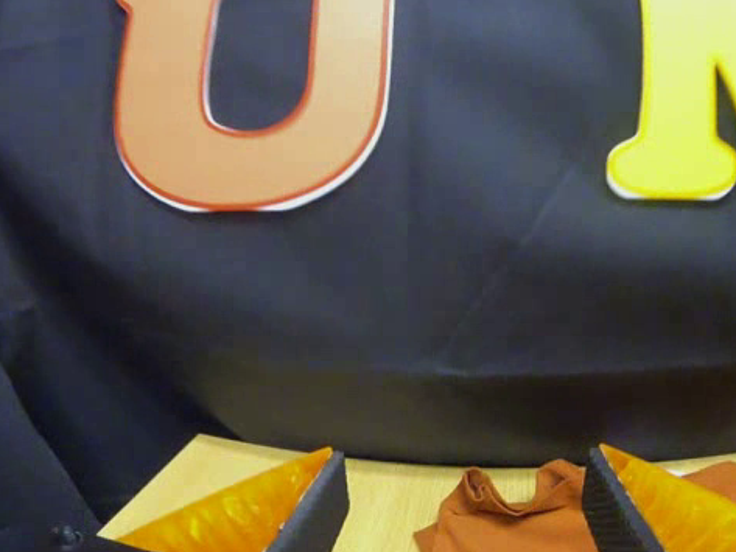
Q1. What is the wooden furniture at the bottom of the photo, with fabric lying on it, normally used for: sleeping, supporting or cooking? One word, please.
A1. Supporting

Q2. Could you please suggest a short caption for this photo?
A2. Gripper facing a decorated dark backdrop

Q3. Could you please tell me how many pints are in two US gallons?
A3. 16 pints

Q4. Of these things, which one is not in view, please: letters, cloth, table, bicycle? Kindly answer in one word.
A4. Bicycle

Q5. From where the camera stands, is point <635, 106> or point <175, 84> closer?
A5. point <635, 106>

